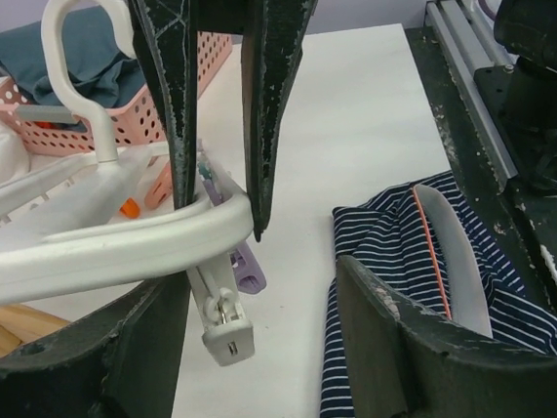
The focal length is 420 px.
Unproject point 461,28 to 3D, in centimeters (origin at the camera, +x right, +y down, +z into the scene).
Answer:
(25.2, -24.8, 58.5)

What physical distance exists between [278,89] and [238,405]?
0.246m

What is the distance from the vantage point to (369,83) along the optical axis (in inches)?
20.94

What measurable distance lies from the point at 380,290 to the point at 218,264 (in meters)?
0.047

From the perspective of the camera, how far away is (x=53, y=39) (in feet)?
0.771

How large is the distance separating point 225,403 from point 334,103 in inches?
14.18

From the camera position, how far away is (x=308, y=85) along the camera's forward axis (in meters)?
0.550

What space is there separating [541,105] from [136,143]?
1.316 ft

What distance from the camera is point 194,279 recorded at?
125mm

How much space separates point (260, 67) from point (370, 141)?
0.361 meters

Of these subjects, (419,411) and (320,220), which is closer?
(419,411)

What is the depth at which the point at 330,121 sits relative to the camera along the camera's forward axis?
1.615 ft

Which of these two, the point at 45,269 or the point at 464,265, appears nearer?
the point at 45,269

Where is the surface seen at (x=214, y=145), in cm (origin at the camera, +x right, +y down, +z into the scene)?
(-7.6, -7.5, 49.6)

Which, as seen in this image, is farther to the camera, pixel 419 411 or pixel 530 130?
pixel 530 130

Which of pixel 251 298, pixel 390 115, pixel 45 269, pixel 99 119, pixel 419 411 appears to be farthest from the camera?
pixel 390 115

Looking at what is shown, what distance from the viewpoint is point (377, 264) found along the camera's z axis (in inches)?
13.17

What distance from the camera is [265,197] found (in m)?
0.126

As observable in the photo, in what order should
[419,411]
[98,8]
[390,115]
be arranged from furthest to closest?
[98,8] → [390,115] → [419,411]

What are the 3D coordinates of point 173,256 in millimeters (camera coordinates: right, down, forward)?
(-26, 12, 104)

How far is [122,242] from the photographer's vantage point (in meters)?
0.099

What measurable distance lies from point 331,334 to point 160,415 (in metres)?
0.214

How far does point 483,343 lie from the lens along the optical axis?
7.6cm
